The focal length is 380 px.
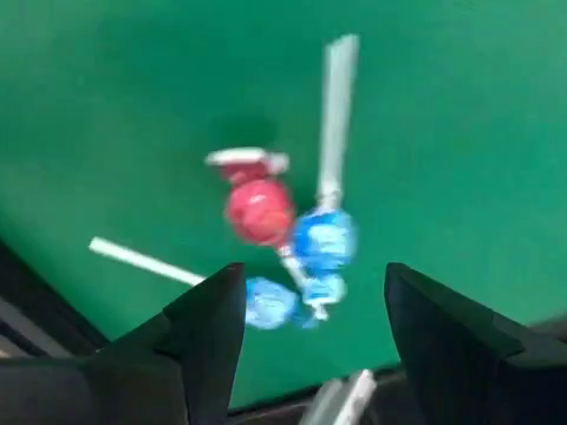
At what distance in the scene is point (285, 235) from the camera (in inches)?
5.25

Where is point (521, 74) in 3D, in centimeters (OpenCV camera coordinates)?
(7.5, -4.4, 12.0)

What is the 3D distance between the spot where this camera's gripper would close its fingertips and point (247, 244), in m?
0.049

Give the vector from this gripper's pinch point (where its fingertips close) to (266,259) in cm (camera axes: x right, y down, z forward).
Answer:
(-1.8, -0.1, 4.7)

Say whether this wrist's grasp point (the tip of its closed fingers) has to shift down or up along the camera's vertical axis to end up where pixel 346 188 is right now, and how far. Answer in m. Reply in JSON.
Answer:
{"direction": "up", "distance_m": 0.029}

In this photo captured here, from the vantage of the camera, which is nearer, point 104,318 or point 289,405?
point 104,318

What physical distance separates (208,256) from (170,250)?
0.58 inches

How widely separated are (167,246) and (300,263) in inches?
2.04

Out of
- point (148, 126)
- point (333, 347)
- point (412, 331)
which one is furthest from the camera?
point (333, 347)

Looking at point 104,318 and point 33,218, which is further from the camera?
point 104,318

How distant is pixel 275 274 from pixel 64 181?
8.6 centimetres

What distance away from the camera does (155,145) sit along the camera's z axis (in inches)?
4.80

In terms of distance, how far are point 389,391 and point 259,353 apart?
0.258ft

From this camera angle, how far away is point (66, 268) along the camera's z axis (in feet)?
0.487

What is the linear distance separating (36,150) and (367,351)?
178 millimetres

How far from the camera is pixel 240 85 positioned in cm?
11.3

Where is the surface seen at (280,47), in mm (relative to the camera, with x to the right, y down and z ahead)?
(-1, -46, 108)

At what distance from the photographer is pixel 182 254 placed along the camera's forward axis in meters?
0.151

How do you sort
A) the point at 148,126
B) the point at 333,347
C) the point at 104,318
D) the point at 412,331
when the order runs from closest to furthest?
the point at 412,331 → the point at 148,126 → the point at 104,318 → the point at 333,347

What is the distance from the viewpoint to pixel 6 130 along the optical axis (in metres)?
0.113

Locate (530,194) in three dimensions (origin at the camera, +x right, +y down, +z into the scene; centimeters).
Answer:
(9.9, -0.7, 15.1)

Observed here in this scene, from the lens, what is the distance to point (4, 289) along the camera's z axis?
13.2 cm

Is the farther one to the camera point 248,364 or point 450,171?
point 248,364

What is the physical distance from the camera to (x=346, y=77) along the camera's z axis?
11.5 centimetres

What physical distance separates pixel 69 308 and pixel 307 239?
0.343 ft

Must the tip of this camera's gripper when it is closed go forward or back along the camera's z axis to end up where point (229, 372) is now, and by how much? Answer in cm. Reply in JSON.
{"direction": "back", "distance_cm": 2.4}

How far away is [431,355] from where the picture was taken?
7.9cm
